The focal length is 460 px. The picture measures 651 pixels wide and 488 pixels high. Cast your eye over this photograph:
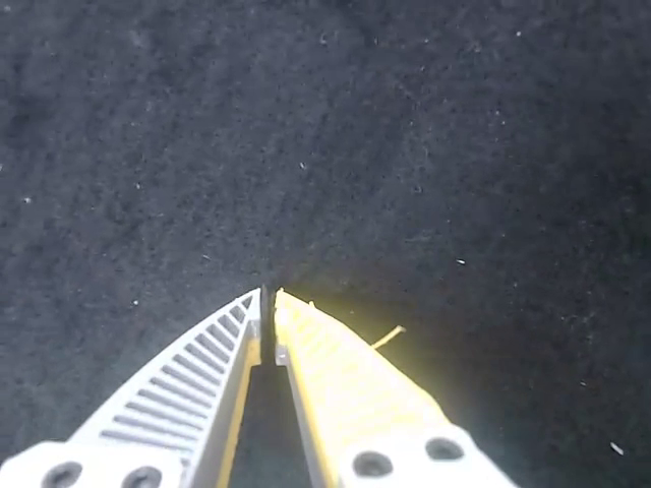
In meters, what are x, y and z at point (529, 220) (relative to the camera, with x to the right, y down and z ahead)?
(0.059, -0.005, 0.127)

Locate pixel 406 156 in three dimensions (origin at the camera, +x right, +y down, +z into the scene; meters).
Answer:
(0.025, -0.022, 0.126)

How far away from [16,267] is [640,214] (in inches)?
6.76

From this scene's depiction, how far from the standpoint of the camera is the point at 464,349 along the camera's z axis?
0.13 meters

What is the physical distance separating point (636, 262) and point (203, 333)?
0.12m

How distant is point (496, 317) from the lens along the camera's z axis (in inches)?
5.04

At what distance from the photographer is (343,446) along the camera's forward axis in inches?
3.02

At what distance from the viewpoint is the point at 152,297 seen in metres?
0.13

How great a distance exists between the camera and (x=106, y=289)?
0.422 feet

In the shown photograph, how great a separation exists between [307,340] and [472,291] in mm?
51

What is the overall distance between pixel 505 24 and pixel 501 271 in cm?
6.7

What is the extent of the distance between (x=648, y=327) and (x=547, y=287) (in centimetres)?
3.0

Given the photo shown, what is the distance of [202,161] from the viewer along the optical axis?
127 millimetres

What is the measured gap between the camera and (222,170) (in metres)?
0.13

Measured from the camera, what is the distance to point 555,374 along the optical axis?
128mm

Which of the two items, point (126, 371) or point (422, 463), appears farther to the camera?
point (126, 371)

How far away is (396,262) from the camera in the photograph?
128 millimetres

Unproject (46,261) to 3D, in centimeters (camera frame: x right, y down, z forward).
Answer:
(-7.4, 0.7, 12.8)

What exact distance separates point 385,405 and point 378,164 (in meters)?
0.07

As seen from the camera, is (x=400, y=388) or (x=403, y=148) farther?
(x=403, y=148)
